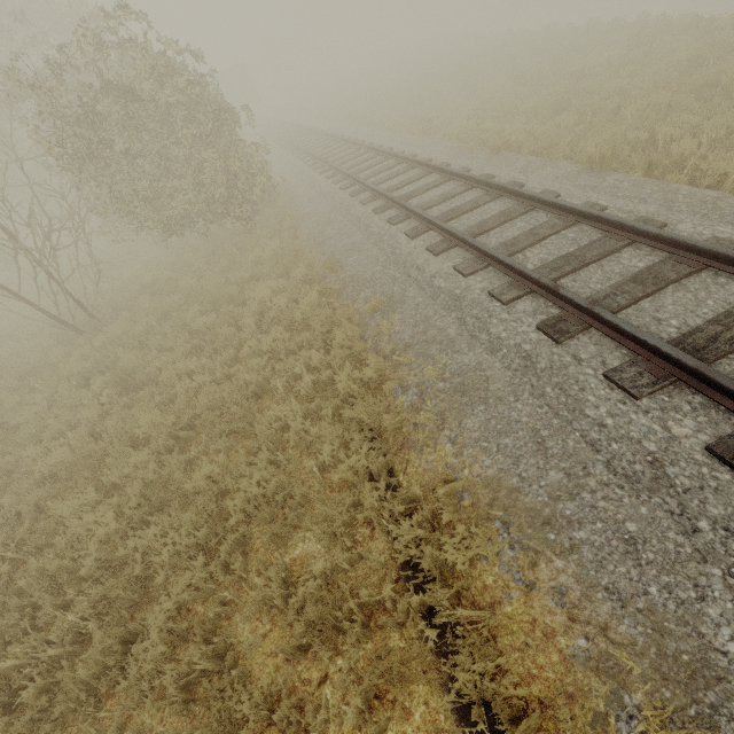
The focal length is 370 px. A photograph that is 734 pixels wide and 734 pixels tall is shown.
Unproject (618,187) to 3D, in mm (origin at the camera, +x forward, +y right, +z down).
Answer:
(6383, 4378, -3122)

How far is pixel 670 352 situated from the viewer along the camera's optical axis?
3309 mm

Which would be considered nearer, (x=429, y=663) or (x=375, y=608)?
(x=429, y=663)

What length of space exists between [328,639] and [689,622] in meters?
2.62

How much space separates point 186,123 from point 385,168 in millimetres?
5709

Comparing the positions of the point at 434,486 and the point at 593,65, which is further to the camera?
the point at 593,65

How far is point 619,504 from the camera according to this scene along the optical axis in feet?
9.59

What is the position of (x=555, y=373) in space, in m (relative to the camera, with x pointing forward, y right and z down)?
(3.86, 1.99, 0.07)

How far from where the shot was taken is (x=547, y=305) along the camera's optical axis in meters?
4.60

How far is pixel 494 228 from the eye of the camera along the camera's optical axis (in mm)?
6406

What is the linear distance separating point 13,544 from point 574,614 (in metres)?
6.75

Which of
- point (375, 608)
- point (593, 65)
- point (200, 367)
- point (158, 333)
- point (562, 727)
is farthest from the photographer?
point (593, 65)

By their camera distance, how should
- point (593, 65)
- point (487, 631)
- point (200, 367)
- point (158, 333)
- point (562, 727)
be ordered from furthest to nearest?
point (593, 65) → point (158, 333) → point (200, 367) → point (487, 631) → point (562, 727)

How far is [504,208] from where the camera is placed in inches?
270

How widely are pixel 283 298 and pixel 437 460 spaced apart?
4.95 meters

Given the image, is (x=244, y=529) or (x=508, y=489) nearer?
(x=508, y=489)

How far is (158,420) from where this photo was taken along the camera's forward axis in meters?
5.82

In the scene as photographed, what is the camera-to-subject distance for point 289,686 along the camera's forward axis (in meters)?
3.21

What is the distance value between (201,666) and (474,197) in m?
8.27

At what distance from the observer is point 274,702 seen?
317 cm

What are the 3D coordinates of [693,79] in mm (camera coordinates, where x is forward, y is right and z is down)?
(9477, 8425, -7418)

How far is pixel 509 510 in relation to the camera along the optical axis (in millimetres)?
3227

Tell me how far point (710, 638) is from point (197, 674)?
4013mm
